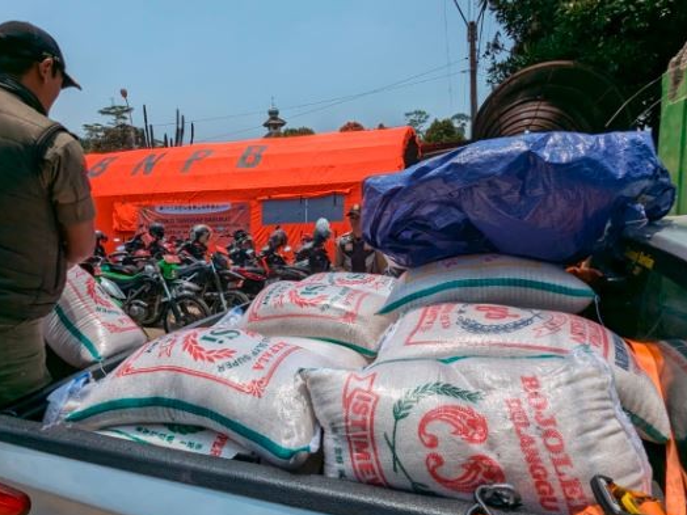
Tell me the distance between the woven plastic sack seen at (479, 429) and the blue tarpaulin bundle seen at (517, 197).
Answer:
Around 0.8 metres.
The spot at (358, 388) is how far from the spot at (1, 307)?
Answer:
Around 1.2 metres.
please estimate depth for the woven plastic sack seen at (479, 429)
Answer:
Around 1.3 metres.
